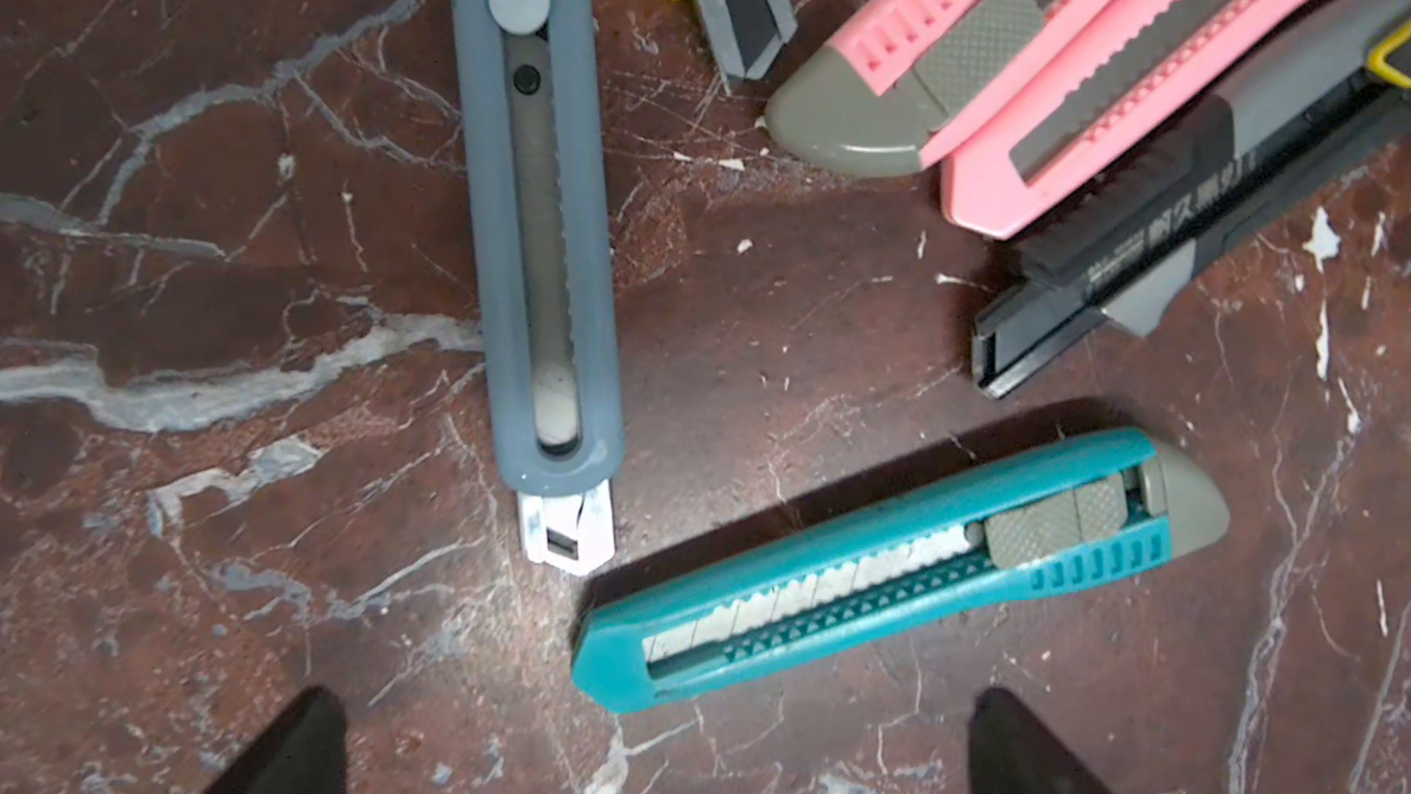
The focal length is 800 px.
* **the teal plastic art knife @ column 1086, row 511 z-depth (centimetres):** 18.4
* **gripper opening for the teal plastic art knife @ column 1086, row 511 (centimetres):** 2.8
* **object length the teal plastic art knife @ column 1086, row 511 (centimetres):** 15.2
